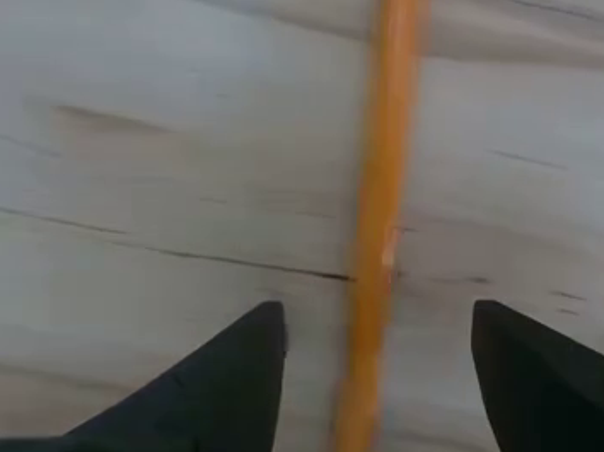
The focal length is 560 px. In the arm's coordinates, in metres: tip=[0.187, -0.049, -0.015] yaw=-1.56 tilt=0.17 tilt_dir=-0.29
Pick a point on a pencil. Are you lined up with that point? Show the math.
Pencil: at (377, 239)
Where the gripper would land: (376, 317)
Error right in the picture ≈ 0.000 m
Error up in the picture ≈ 0.015 m
Picture right, in the arm's axes = (cos(yaw), sin(yaw)) = (cos(-1.56), sin(-1.56)) = (0.011, -1.000)
Picture up, in the arm's axes = (-sin(yaw), cos(yaw)) = (1.000, 0.011)
Move = error right · picture right + error up · picture up = 0.000 · (0.011, -1.000) + 0.015 · (1.000, 0.011) = (0.015, 0.000) m
New position = tip + move = (0.187, -0.049) + (0.015, 0.000) = (0.202, -0.049) m
Distance to move = √(0.015² + 0.000²) = 0.015 m
Lined up (within 0.02 m)? 0.015 < 0.02, so yes
